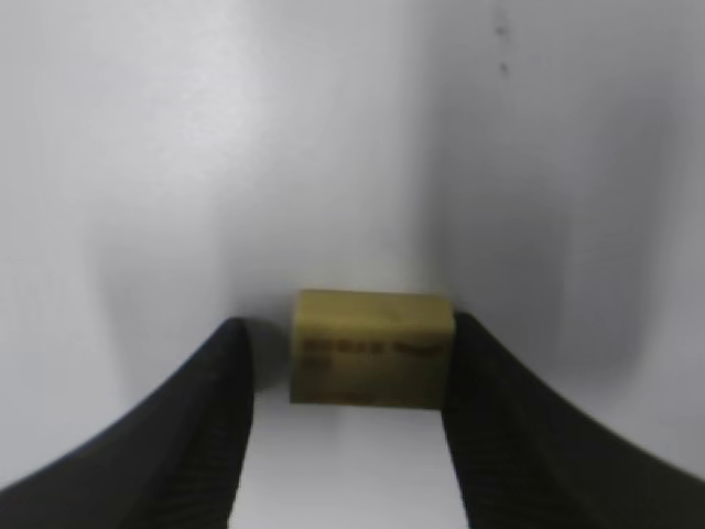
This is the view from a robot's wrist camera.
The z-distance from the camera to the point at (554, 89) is 10 cm.
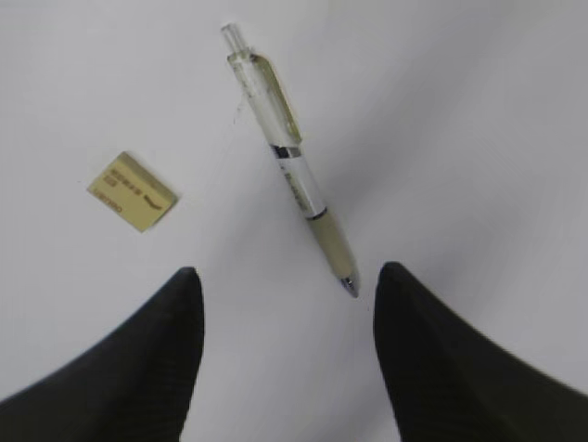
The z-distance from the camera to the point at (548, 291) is 26 cm.
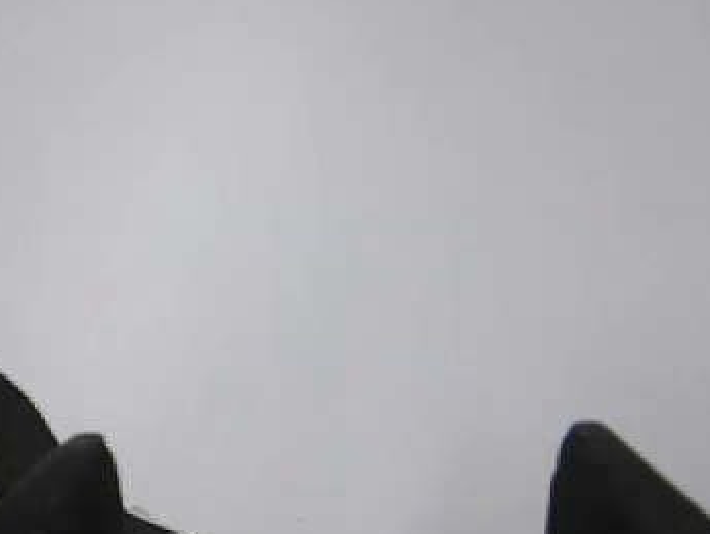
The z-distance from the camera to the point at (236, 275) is 31 cm.
